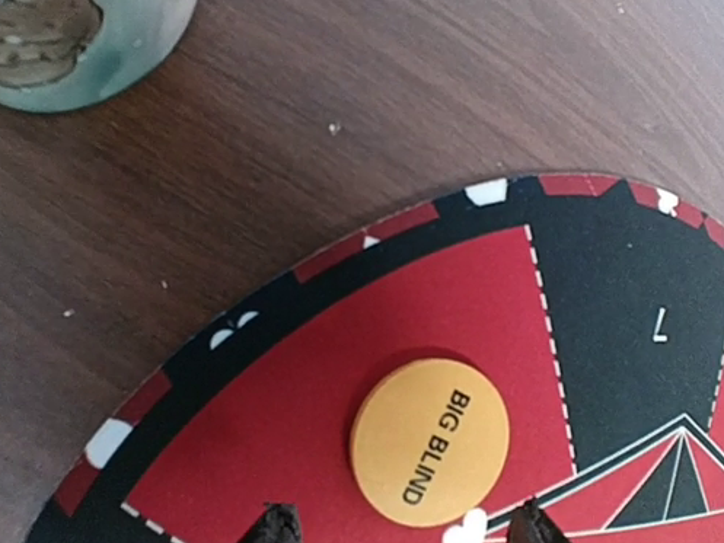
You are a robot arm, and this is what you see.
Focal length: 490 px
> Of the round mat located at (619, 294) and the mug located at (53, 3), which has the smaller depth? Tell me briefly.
The mug, by the look of it.
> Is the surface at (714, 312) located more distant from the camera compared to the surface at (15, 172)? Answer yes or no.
Yes
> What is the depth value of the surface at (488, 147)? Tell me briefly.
Close to 15.1 centimetres.
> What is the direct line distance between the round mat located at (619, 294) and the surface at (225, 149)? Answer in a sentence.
It comes to 14.2 centimetres.
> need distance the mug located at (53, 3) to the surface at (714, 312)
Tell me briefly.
About 25.4 centimetres, straight-line.
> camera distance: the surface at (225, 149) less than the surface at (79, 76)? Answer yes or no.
No
